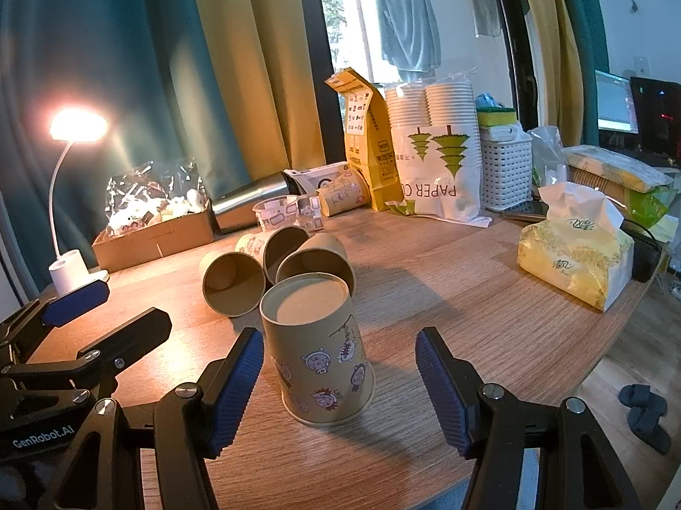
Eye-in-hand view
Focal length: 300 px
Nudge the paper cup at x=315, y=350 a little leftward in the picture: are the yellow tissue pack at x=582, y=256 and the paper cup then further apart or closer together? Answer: Further apart.
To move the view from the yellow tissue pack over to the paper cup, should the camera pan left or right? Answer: Left.
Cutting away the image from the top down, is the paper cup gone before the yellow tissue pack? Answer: No.
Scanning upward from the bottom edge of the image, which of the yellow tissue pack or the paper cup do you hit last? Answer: The yellow tissue pack.
